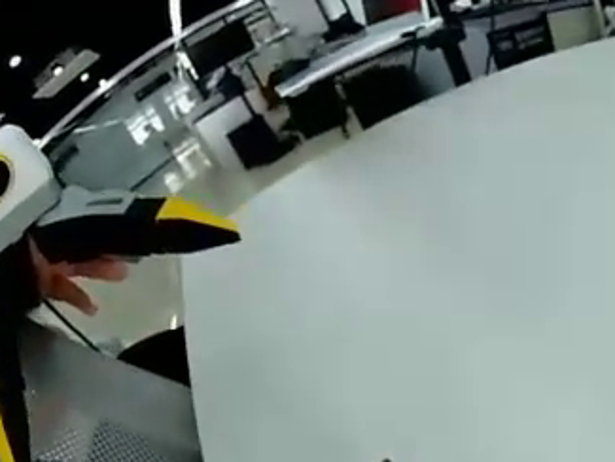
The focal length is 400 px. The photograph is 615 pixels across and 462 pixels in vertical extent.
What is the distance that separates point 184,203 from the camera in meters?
0.22

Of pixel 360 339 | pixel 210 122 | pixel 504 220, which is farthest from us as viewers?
pixel 210 122

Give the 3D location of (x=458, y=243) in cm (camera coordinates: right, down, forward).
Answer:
(9.9, 0.6, 25.2)

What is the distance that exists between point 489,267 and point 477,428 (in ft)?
0.35

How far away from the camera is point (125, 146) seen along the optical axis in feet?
16.50

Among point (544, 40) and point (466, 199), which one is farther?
point (544, 40)

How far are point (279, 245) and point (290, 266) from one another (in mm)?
49

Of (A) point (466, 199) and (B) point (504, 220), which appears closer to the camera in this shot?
(B) point (504, 220)

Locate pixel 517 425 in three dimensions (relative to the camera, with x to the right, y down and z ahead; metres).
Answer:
(0.084, 0.077, 0.132)

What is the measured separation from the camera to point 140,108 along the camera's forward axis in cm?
492.0

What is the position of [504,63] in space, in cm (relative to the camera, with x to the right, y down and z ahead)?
(94.0, -93.4, 179.0)

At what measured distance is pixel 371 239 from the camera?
12.10 inches

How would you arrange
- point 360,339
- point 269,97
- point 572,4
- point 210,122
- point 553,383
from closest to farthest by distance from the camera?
1. point 553,383
2. point 360,339
3. point 572,4
4. point 210,122
5. point 269,97

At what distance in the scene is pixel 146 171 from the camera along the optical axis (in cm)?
517.8

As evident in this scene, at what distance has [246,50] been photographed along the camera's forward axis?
343.8 centimetres

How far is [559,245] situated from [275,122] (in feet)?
12.90

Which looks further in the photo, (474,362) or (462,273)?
(462,273)

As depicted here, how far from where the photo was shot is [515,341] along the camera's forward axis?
0.17 m

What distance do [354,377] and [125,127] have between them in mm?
5609

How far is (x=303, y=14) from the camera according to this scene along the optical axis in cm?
491.8

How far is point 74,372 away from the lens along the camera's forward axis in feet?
0.74

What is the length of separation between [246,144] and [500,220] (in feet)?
11.95

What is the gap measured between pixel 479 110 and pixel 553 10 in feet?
6.36
